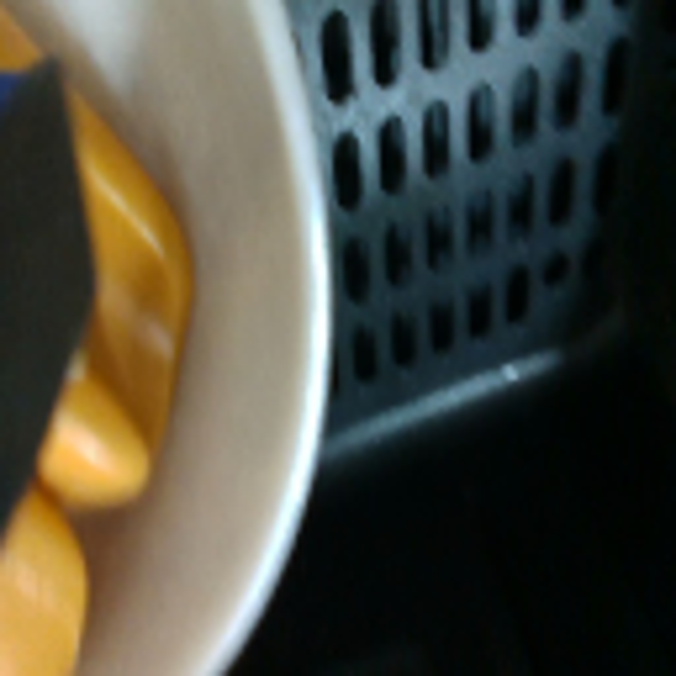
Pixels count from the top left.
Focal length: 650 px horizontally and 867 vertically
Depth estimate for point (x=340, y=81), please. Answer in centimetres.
15.8cm
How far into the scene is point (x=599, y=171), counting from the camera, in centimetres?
17.7cm
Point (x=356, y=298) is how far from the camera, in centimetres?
17.3cm
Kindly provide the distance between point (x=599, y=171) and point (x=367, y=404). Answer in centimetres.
7.9cm
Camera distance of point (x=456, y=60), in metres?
0.155m
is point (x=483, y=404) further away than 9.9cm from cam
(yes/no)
Yes
